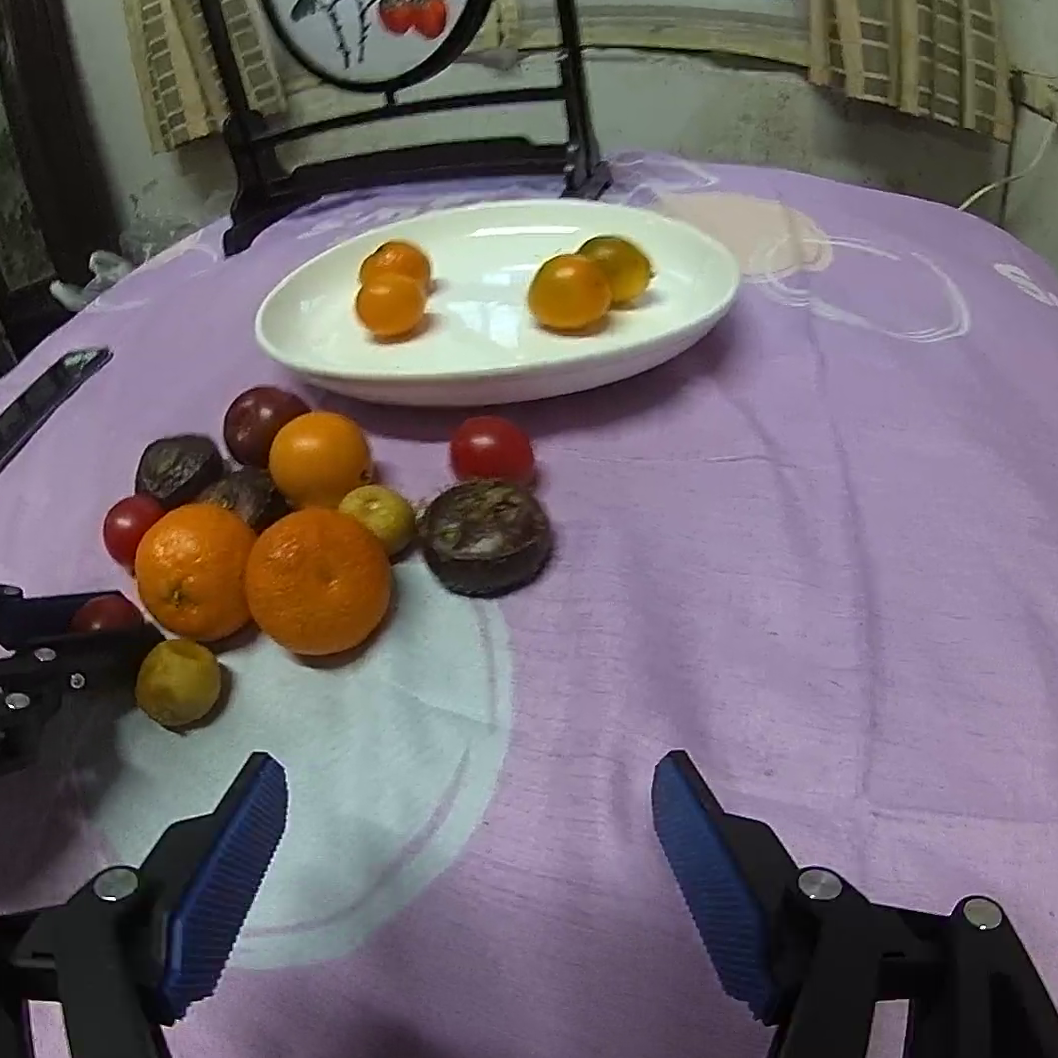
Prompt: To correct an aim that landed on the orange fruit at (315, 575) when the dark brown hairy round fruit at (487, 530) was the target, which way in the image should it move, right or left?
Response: right

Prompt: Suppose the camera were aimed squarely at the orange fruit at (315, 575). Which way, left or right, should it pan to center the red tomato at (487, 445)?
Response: right

